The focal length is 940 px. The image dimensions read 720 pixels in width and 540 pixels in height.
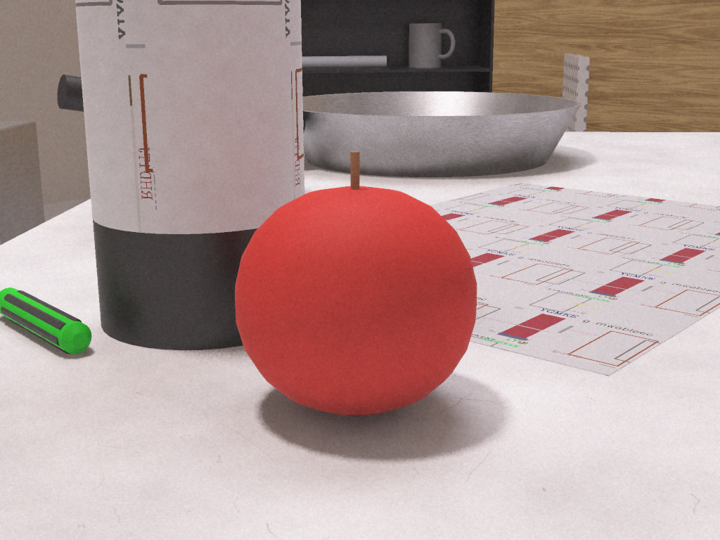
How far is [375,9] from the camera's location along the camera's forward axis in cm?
213.4

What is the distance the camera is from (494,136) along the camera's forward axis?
0.652 meters

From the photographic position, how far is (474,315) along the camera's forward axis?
0.838 feet

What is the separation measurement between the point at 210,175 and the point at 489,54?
1807mm

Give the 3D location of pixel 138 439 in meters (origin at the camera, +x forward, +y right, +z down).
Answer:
(0.249, -0.058, 0.045)

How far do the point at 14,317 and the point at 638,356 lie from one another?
0.708ft

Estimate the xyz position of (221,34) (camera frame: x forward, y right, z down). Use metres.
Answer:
(0.294, -0.043, -0.073)

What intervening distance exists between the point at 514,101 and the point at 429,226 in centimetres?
60.7

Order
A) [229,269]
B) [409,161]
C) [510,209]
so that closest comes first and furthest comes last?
[229,269] < [510,209] < [409,161]

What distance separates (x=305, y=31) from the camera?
2.138 meters

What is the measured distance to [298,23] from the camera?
321 mm

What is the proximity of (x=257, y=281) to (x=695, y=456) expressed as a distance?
4.70 inches

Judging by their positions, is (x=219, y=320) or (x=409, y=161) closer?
(x=219, y=320)

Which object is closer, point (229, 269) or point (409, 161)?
point (229, 269)

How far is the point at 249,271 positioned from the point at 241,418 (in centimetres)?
4.4

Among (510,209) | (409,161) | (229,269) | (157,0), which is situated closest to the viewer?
(157,0)

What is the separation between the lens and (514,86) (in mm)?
4365

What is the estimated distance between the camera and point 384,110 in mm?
853

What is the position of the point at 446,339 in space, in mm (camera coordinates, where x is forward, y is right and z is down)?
(242, 22, 18)

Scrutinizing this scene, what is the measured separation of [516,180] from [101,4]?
405mm

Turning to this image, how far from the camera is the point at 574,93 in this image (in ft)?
11.624

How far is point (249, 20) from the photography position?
0.977 ft
